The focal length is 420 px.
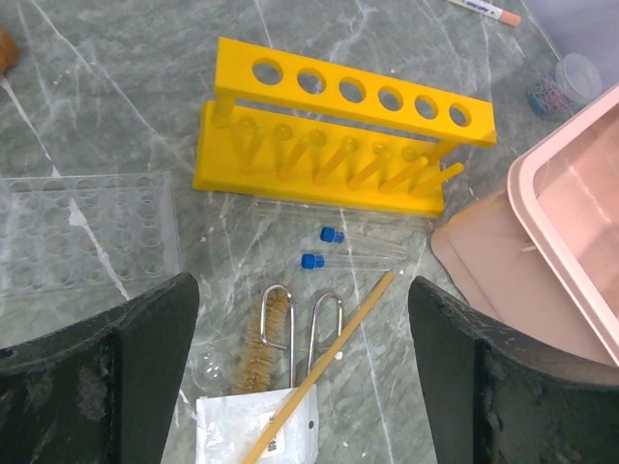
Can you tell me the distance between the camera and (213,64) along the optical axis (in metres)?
0.380

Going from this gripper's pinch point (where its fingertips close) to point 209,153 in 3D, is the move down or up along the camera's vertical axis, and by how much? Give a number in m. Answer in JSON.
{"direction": "up", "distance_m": 0.082}

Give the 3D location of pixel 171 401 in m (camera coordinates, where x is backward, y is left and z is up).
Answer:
(-0.126, 0.041, -0.051)

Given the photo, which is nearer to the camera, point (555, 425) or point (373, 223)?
point (555, 425)

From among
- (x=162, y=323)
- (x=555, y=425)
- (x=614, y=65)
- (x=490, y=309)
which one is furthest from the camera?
(x=614, y=65)

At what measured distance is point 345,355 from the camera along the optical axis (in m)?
0.348

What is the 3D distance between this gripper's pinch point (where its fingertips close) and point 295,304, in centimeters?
20.1

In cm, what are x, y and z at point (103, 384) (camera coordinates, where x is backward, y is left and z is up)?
(-8.5, 4.2, -3.1)

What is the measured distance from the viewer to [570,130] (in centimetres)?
30.4

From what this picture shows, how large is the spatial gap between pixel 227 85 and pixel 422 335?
0.215 m

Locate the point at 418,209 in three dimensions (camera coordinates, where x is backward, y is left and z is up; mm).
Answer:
(-396, -104, 22)

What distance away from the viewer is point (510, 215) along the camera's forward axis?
291mm

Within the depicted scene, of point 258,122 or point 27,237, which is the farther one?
point 258,122

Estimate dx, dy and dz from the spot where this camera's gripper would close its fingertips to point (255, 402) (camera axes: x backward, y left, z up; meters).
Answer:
(-0.143, 0.035, -0.101)

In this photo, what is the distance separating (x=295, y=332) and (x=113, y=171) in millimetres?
191

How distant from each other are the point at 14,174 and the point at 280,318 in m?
0.220

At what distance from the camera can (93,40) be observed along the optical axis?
0.349 meters

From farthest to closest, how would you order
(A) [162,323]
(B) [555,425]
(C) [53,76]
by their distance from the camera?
(C) [53,76]
(A) [162,323]
(B) [555,425]

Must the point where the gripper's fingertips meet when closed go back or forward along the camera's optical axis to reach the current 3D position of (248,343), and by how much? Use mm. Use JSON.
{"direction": "forward", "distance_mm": 165}

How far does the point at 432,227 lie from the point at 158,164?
259mm

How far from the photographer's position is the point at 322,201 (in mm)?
374

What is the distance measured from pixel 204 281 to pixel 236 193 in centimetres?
7.9

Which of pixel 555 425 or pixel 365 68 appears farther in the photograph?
pixel 365 68

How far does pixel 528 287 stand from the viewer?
30.7 centimetres

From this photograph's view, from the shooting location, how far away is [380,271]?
1.243ft

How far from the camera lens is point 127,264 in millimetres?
311

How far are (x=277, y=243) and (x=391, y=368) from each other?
14.6 centimetres
